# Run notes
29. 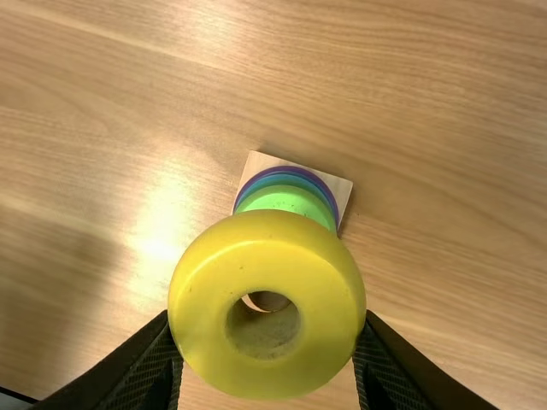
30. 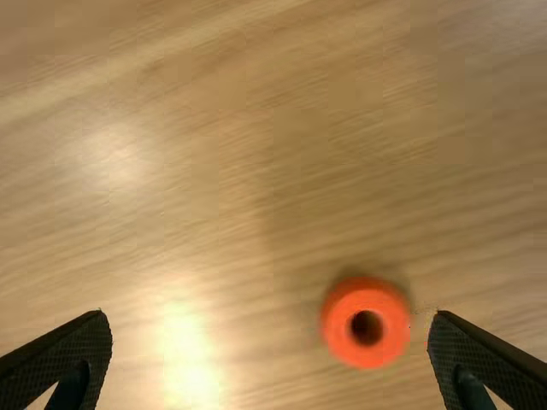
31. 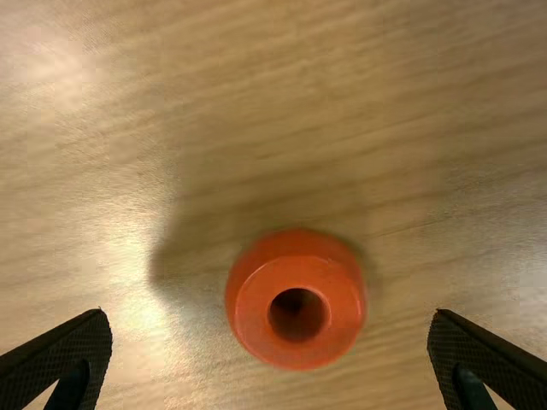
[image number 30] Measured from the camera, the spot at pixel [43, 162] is 19 cm away.
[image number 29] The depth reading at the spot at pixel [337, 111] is 27 cm.
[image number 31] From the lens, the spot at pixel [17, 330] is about 12 cm away.
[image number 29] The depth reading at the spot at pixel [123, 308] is 30 cm.
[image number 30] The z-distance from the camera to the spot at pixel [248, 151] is 18 cm.
